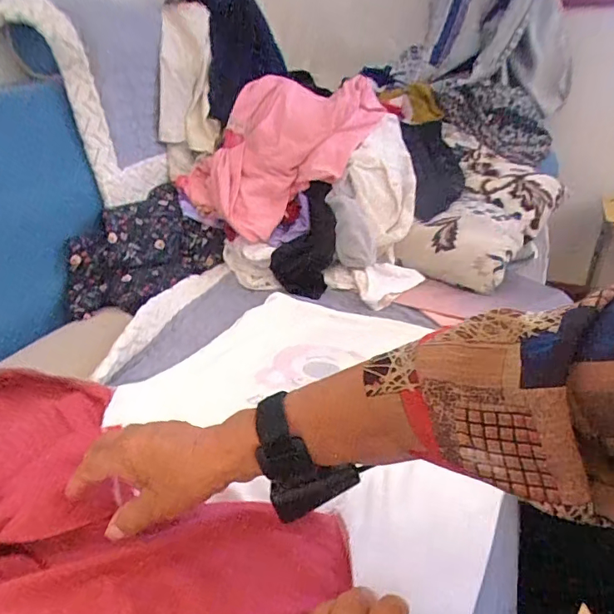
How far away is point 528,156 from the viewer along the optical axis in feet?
3.62

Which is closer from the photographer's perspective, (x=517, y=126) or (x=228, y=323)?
(x=228, y=323)

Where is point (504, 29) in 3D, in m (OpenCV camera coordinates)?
(0.490, -0.689, 1.183)

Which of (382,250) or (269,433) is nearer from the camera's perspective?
(269,433)

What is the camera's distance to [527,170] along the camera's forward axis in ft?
3.41

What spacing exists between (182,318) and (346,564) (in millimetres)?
460

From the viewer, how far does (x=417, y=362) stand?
30.0 cm

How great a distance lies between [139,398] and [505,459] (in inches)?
15.40

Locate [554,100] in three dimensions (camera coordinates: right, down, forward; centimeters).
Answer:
(65.3, -54.6, 125.8)

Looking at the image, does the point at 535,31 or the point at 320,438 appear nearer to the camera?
the point at 320,438

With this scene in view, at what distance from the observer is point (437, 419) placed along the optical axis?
0.914 feet

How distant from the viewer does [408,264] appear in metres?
0.82

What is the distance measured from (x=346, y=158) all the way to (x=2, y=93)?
0.57 metres

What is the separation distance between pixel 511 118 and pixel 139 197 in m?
0.87

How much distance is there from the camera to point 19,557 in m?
0.36

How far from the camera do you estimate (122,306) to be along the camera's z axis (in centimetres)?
77.2

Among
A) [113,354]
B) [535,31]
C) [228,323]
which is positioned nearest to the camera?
[113,354]

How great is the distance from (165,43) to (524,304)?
0.78 meters

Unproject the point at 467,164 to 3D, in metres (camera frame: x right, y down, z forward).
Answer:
(0.355, -0.314, 1.050)

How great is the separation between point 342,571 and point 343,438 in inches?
4.91

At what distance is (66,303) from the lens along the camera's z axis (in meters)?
0.76

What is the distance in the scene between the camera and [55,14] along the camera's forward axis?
0.72 metres

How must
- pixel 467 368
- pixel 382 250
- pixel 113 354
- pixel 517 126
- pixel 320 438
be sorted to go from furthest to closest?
pixel 517 126
pixel 382 250
pixel 113 354
pixel 320 438
pixel 467 368
